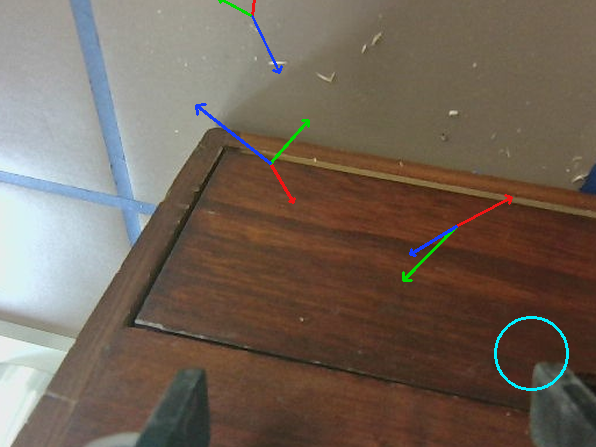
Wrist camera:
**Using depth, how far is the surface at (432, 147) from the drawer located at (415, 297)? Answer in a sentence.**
In the real scene, the surface at (432, 147) and the drawer located at (415, 297) are separated by 8.1cm, point to point.

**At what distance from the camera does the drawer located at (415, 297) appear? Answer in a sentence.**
From the viewpoint of this photo, the drawer located at (415, 297) is 19.8cm away.

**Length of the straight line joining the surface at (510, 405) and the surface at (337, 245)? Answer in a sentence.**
Measured point to point, the surface at (510, 405) and the surface at (337, 245) are 8.6cm apart.

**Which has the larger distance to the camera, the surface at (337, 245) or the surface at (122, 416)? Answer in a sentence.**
Looking at the surface at (337, 245) and the surface at (122, 416), the one further back is the surface at (337, 245).

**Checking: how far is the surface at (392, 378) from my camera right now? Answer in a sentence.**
The surface at (392, 378) lies at roughly 17.7cm from the camera.

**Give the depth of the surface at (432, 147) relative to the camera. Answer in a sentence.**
The surface at (432, 147) lies at roughly 24.6cm from the camera.

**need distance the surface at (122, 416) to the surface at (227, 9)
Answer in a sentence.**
Measured point to point, the surface at (122, 416) and the surface at (227, 9) are 15.9cm apart.

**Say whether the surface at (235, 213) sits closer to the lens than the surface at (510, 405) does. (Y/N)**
N.

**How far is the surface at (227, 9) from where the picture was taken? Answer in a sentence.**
Seen from the camera, the surface at (227, 9) lies at a depth of 22.5cm.

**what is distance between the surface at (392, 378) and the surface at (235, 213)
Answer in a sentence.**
Measured in 3D, the distance from the surface at (392, 378) to the surface at (235, 213) is 9.3cm.

